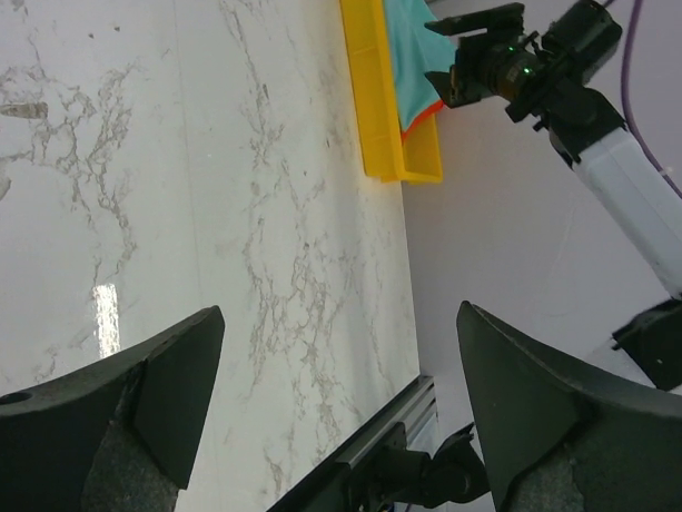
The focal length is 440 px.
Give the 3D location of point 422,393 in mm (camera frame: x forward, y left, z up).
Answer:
(770, -144, -244)

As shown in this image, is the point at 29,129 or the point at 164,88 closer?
the point at 29,129

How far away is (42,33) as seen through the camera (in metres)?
0.241

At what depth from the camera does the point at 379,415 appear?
1.980ft

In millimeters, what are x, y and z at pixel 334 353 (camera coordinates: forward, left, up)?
(501, 8, -112)

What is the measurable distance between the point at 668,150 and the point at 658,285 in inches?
8.37

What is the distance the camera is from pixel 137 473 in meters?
0.087

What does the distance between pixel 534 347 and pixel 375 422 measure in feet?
1.734

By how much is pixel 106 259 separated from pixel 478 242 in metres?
0.672

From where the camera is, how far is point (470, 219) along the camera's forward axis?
0.810 m

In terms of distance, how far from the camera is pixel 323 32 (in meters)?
0.566

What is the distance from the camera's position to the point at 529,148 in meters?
0.767

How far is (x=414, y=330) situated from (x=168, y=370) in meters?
0.704

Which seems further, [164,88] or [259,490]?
[259,490]

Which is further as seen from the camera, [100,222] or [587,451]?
[100,222]

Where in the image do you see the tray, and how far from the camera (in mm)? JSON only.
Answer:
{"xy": [375, 116], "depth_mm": 621}

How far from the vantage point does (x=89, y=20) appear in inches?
10.53

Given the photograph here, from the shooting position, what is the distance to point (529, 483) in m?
0.091
